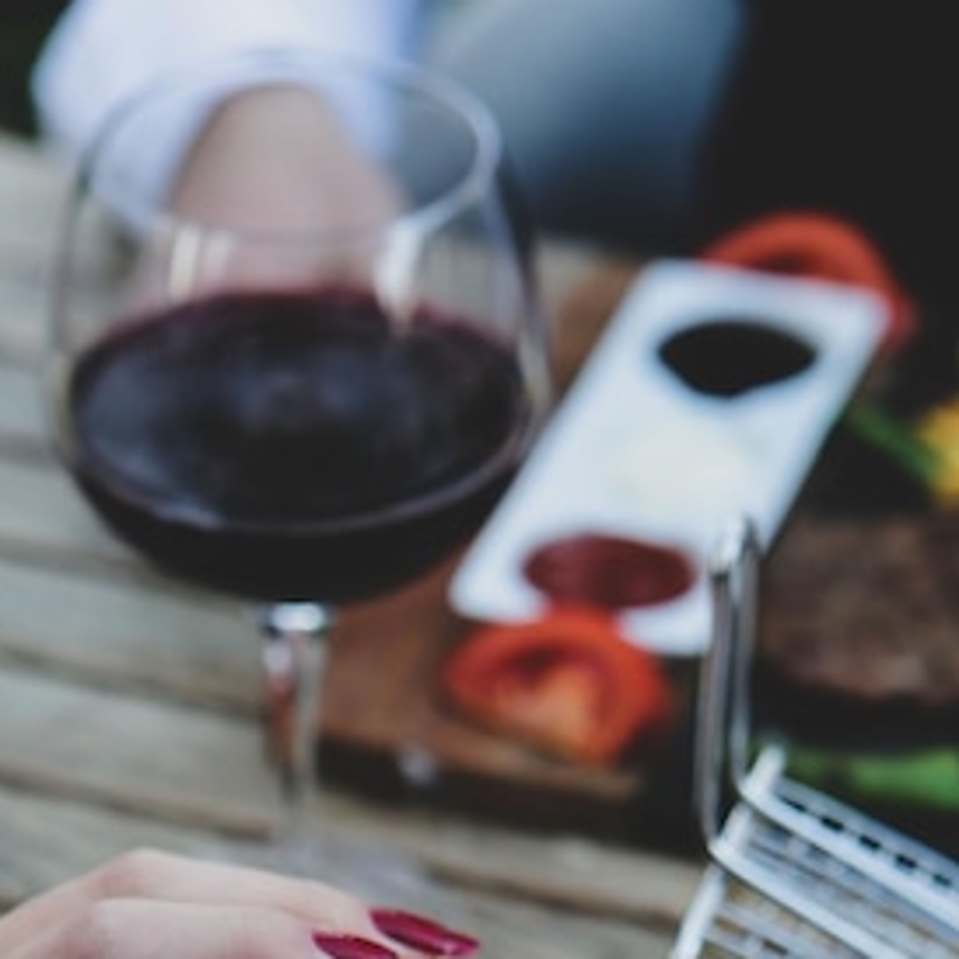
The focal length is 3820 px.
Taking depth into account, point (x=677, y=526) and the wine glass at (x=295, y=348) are 19.5cm apart.
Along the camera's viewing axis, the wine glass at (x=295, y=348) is 87.6cm out.
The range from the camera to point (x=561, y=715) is 97.0cm.
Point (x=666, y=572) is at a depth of 101.8cm.
